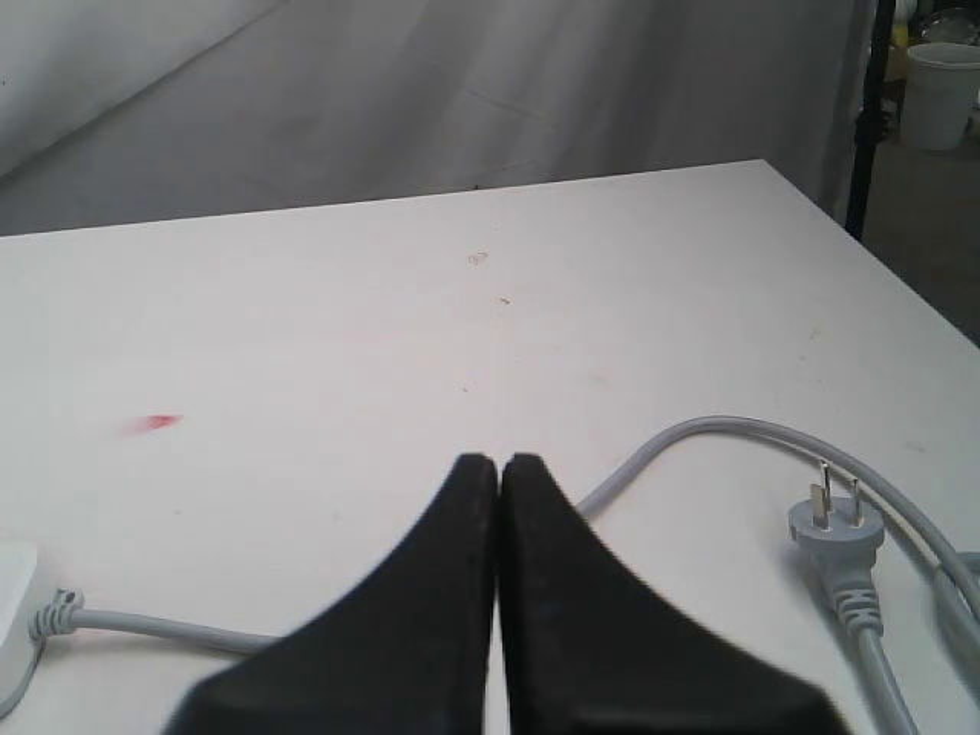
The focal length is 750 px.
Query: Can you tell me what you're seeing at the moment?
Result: My dark gripper is over a white tabletop with a few marks on it, where a grey power cable and its plug are lying, with a grey sheet hanging behind.
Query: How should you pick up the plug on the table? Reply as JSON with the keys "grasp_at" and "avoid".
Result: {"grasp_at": "the moulded body just behind the flat face", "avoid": "squeezing or bending the metal pins, or pulling on the cable"}
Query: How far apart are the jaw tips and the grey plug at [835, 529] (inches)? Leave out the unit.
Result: 8.9
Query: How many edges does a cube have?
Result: Twelve edges
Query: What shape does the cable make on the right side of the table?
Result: It bends in a smooth arch-like curve.
